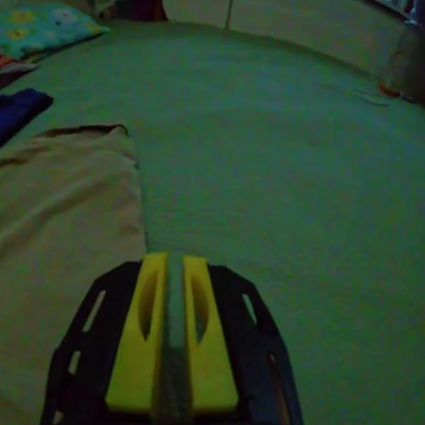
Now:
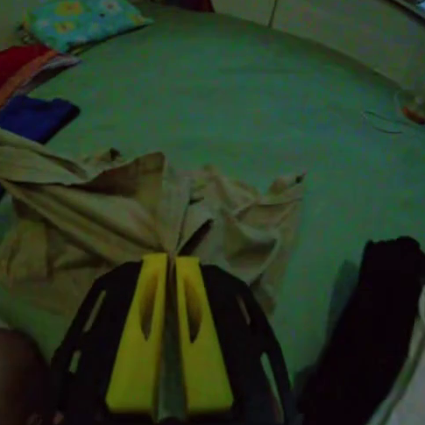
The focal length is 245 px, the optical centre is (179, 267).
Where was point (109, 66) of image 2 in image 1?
[77, 64]
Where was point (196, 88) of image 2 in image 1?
[193, 72]
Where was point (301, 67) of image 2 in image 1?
[279, 56]
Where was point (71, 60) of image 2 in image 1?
[28, 66]
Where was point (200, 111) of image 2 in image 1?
[212, 89]
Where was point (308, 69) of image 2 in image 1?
[285, 58]
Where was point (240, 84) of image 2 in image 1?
[236, 68]
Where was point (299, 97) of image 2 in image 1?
[297, 79]
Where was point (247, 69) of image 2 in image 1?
[233, 57]
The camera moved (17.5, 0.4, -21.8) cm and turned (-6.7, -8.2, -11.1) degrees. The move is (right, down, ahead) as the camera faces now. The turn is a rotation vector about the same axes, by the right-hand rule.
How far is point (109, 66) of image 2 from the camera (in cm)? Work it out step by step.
In image 1: (77, 64)
Lens distortion: too large to triangulate
Depth ≈ 83.7 cm
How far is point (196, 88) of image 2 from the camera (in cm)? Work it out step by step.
In image 1: (193, 72)
Lens distortion: too large to triangulate
Depth ≈ 72.2 cm
